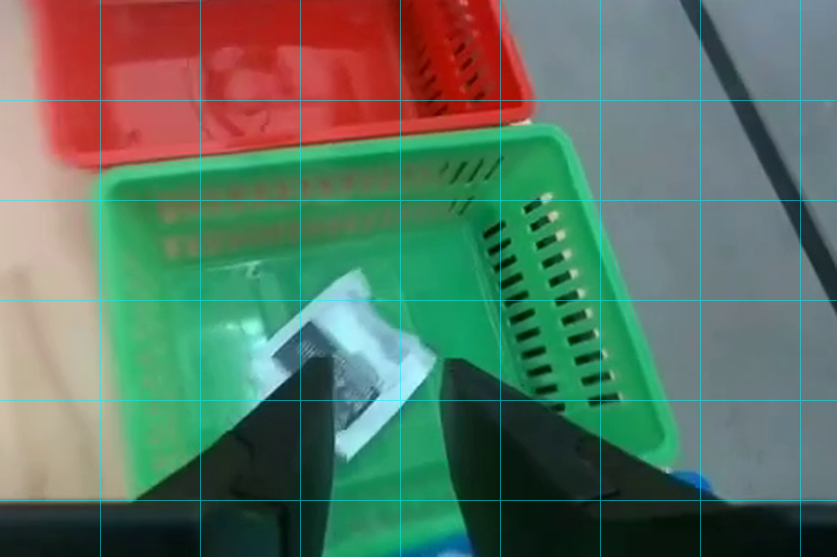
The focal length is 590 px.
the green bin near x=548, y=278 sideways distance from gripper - right 7 centimetres
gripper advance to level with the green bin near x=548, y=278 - 10 centimetres
